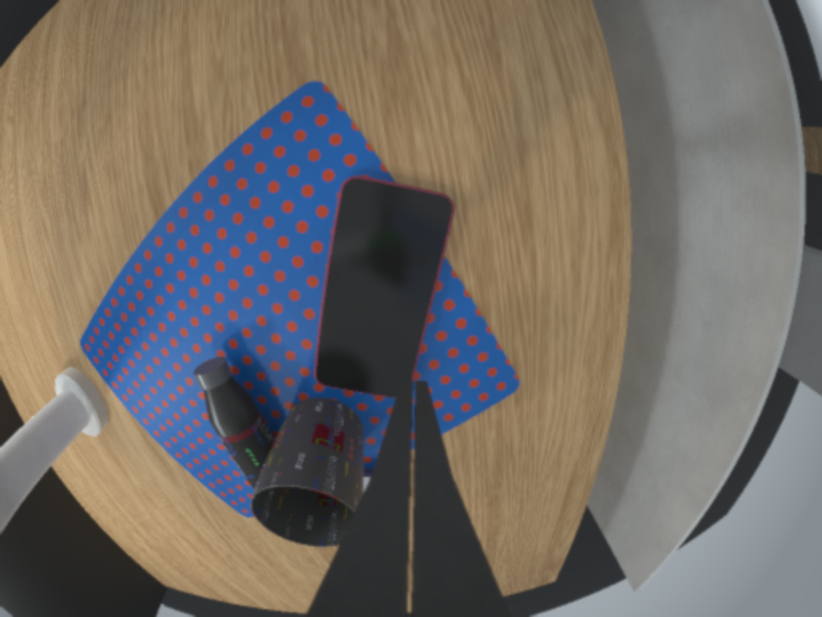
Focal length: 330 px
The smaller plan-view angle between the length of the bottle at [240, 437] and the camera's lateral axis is 78 degrees.
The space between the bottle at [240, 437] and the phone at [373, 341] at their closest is 0.058 m.
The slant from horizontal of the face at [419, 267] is 0 degrees.
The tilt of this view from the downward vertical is 20 degrees.
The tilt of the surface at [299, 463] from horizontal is 89 degrees.
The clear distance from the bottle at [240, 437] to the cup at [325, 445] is 0.008 m.
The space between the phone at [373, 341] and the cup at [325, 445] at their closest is 0.015 m.
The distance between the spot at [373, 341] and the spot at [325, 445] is 0.083 m.
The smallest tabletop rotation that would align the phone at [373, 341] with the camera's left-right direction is 78 degrees.
